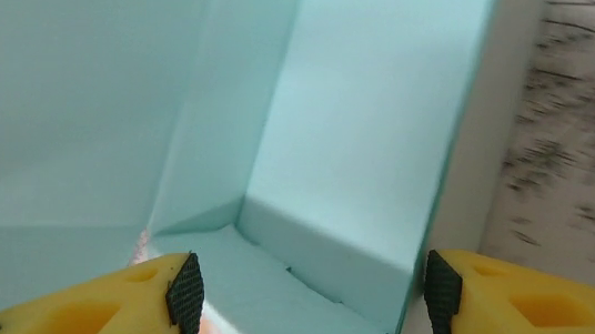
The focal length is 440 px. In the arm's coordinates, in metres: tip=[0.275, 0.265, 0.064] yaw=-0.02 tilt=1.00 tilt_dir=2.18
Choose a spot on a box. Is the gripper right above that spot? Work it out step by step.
Box: at (223, 44)
Where the gripper would land: (431, 262)
Offset right in the image: about -0.060 m
Offset up in the image: about 0.080 m
Image right, in the arm's axes = (cos(yaw), sin(yaw)) = (cos(-0.02), sin(-0.02)) = (1.000, -0.020)
Image up, in the arm's axes = (-sin(yaw), cos(yaw)) = (0.020, 1.000)
Move = offset right * image right + offset up * image up = -0.060 * (1.000, -0.020) + 0.080 * (0.020, 1.000) = (-0.058, 0.081) m
Goal = tip + move = (0.275, 0.265) + (-0.058, 0.081) = (0.217, 0.346) m
Distance to move = sqrt((-0.058)^2 + 0.081^2) = 0.100 m
Lined up (within 0.02 m)? 0.100 >= 0.02, so no
